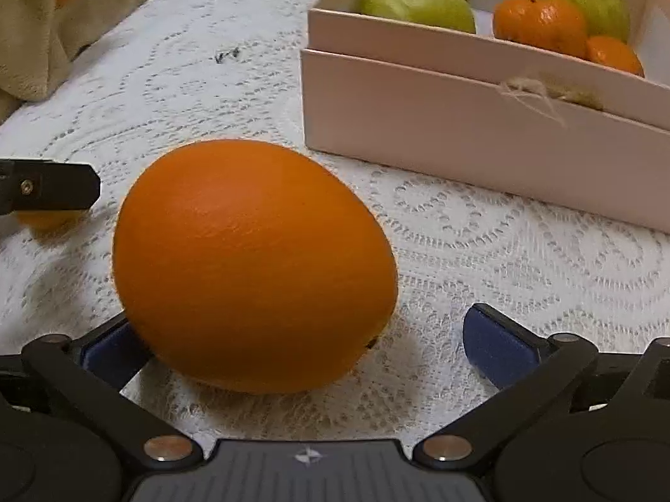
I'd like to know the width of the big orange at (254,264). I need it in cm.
6.6 centimetres
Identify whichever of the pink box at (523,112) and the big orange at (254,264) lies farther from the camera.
The pink box
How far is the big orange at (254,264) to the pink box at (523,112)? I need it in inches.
4.8 inches
